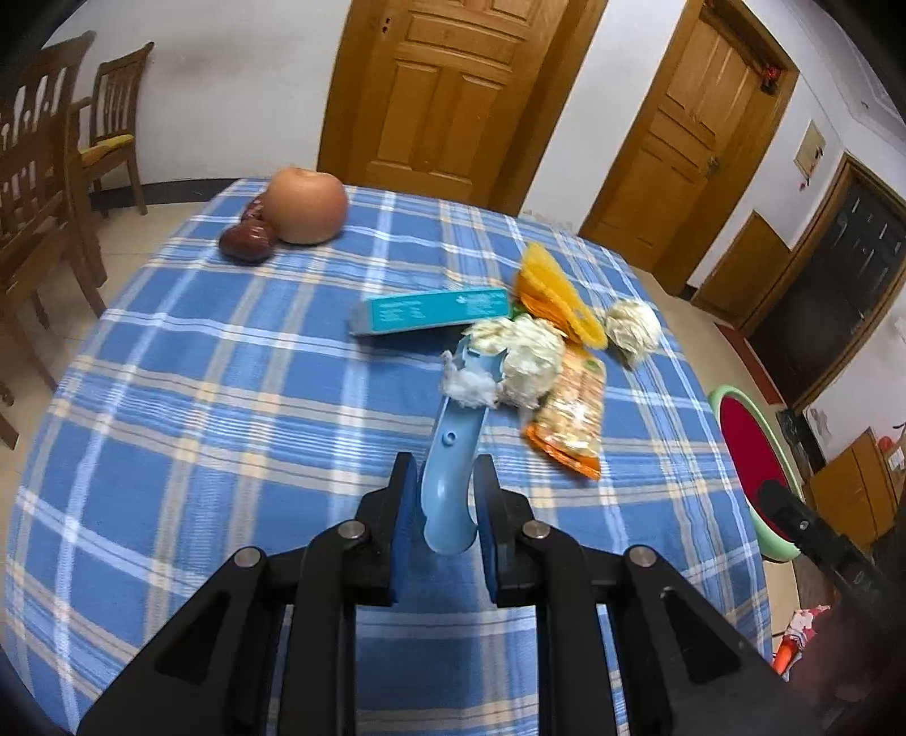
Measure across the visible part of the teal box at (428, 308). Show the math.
Real size ≈ 1.9 cm
Opposite edges: (427, 292), (430, 327)
Size in the image = √((430 - 427)² + (327 - 292)²) = 35 px
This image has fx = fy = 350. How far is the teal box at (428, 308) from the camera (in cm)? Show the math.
Distance = focal length · real size / size in the image = 350 · 1.9 / 35 = 19.0 cm
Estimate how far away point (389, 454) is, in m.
0.17
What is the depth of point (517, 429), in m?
0.20
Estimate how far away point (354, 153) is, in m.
1.43
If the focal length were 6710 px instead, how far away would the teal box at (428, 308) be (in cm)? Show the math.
Distance = focal length · real size / size in the image = 6710 · 1.9 / 35 = 364.3 cm
